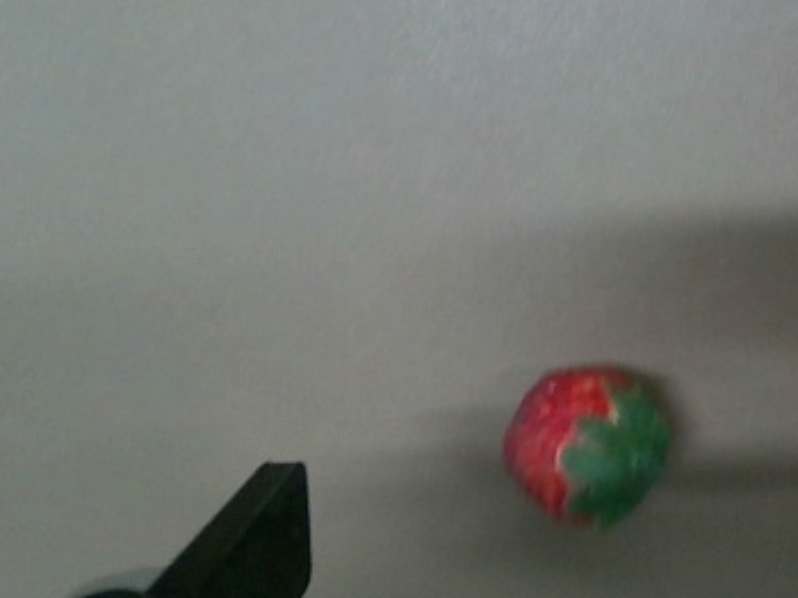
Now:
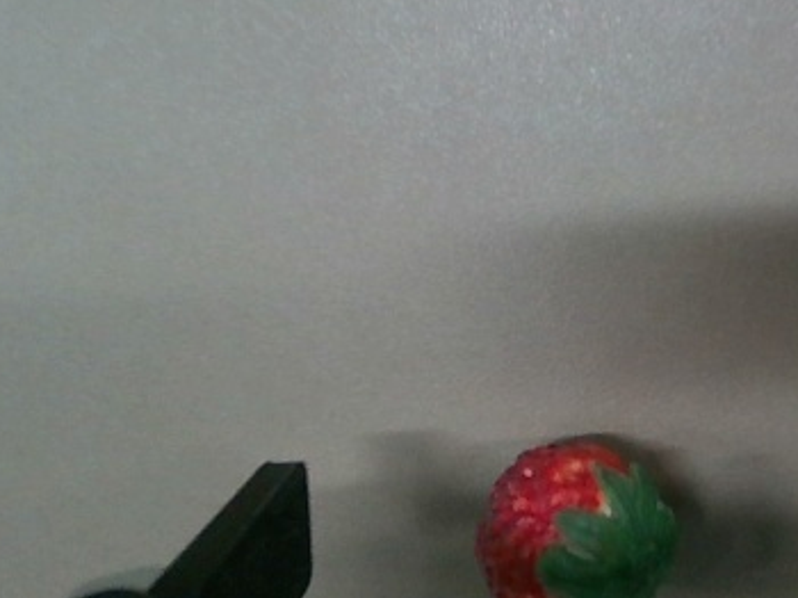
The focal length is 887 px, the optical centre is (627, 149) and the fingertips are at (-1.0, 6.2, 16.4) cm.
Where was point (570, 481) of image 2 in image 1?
[586, 396]
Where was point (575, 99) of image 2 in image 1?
[593, 87]
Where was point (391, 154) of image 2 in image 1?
[437, 130]
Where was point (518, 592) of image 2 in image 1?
[541, 478]
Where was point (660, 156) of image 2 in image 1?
[663, 136]
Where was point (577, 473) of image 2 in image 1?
[592, 391]
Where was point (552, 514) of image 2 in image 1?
[571, 422]
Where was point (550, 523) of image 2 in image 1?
[568, 431]
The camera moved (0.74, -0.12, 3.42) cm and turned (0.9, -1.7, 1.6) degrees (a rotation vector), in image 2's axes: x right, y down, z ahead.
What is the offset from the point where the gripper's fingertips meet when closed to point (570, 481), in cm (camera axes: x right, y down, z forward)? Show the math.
Match in image 1: (586, 396)
Lens distortion: small
Without the rotation = (586, 396) rotated by (-0.9, 1.7, -1.6) degrees = (619, 412)
Parallax in y = 412 − 481 = -69 px
Pixels from centre = 412 − 149 = 263 px
Depth = (focal length × move down − pixels from centre × move ahead) / parallax = (887 × (-0.12) − 263 × 3.42) / (-69) = (-106.44 − 899.46) / (-69) = -1005.9 / (-69) = 14.6 cm
Right of the camera = (x − centre x) × depth / focal length = (570 − 627) × 14.6 / 887 = -0.9 cm
Down from the camera = (y − centre y) × depth / focal length = (481 − 149) × 14.6 / 887 = 5.5 cm
From the fingertips = (right, down, depth) − fingertips = (-0.9, 5.5, 14.6) − (-1.0, 6.2, 16.4) = (0.1, -0.7, -1.8) cm
Is that point where the fingertips would close? yes
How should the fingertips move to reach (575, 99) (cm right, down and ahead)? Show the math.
Match in image 1: (593, 87)
Lens distortion: small
Without the rotation = (593, 87) rotated by (-0.9, 1.7, -1.6) degrees = (618, 102)
Parallax in x = 618 − 575 = 43 px
Pixels from centre = 618 − 627 = -9 px
Depth = (focal length × move right − pixels from centre × move ahead) / parallax = (887 × 0.74 − (-9) × 3.42) / 43 = (656.38 − (-30.78)) / 43 = 687.16 / 43 = 16.0 cm
Right of the camera = (x − centre x) × depth / focal length = (575 − 627) × 16.0 / 887 = -0.9 cm
Down from the camera = (y − centre y) × depth / focal length = (99 − 149) × 16.0 / 887 = -0.9 cm
From the fingertips = (right, down, depth) − fingertips = (-0.9, -0.9, 16.0) − (-1.0, 6.2, 16.4) = (0.1, -7.1, -0.4) cm
Is that point where the fingertips would close? no
